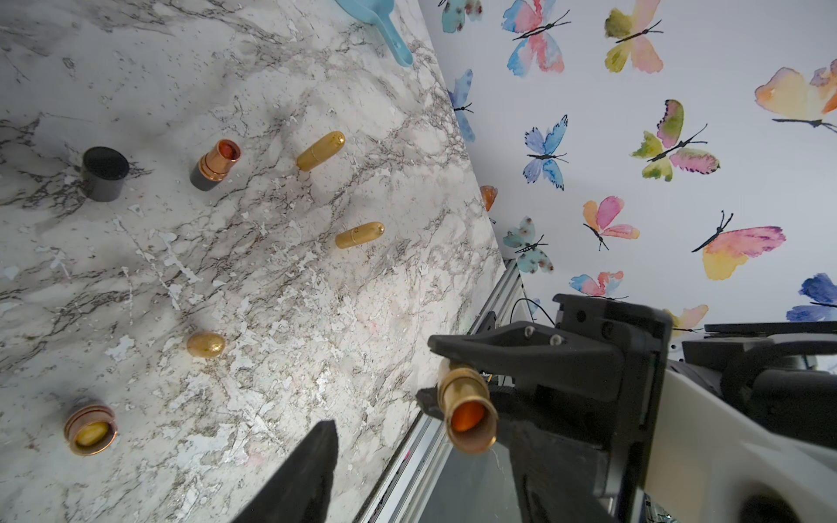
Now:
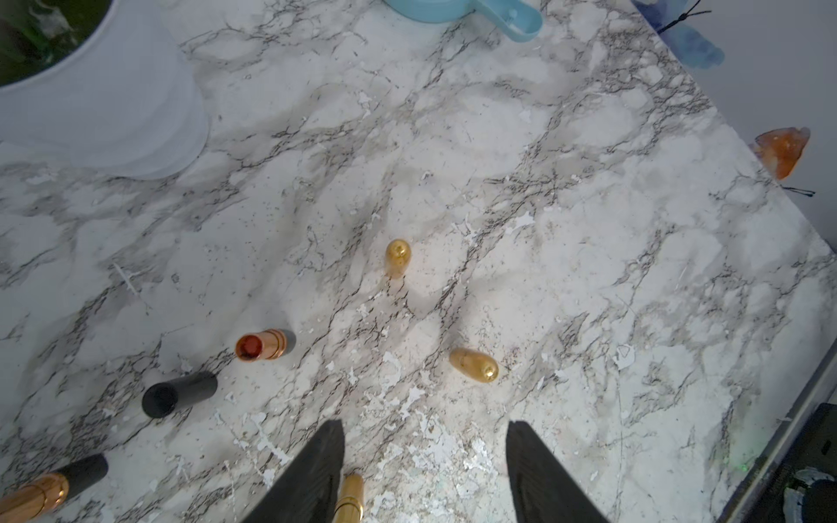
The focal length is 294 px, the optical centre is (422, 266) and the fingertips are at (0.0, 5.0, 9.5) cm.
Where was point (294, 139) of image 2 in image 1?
[229, 16]
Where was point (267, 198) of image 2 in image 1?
[196, 49]
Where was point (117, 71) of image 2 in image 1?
out of view
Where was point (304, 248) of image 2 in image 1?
[230, 111]
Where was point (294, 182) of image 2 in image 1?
[225, 52]
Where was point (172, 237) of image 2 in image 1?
[69, 18]
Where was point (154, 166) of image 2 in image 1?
out of view
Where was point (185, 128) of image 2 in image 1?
out of view
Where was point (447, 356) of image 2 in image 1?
[334, 237]
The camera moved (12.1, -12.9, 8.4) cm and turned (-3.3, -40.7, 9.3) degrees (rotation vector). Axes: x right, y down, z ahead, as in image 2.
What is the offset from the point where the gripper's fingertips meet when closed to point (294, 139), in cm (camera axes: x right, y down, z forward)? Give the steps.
In image 1: (229, 16)
Lens distortion: small
Without the rotation = (229, 16) rotated by (3.3, 40.7, -9.3) degrees = (425, 53)
Parallax in x = 425 - 294 = 131 px
Pixels from centre = 425 - 422 = 3 px
Depth = (focal length * move right - pixels from centre * move ahead) / parallax = (294 * 12.1 - 3 * 8.4) / 131 = (3557.4 - 25.2) / 131 = 3532.2 / 131 = 27.0 cm
Right of the camera: about -11.7 cm
Down from the camera: about -10.9 cm
From the fingertips = (right, down, depth) - fingertips = (-11.7, -10.9, 27.0) - (0.0, 5.0, 9.5) = (-11.7, -15.9, 17.5) cm
Would closing now pinch that exact spot? no
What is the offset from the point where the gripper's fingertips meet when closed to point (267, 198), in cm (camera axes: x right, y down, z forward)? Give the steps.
In image 1: (196, 49)
Lens distortion: small
Without the rotation = (196, 49) rotated by (3.3, 40.7, -9.3) degrees = (410, 94)
Parallax in x = 410 - 267 = 143 px
Pixels from centre = 410 - 422 = -12 px
Depth = (focal length * move right - pixels from centre * move ahead) / parallax = (294 * 12.1 - (-12) * 8.4) / 143 = (3557.4 - (-100.8)) / 143 = 3658.2 / 143 = 25.6 cm
Right of the camera: about -13.6 cm
Down from the camera: about -5.5 cm
From the fingertips = (right, down, depth) - fingertips = (-13.6, -5.5, 25.6) - (0.0, 5.0, 9.5) = (-13.6, -10.5, 16.1) cm
Would closing now pinch that exact spot? no
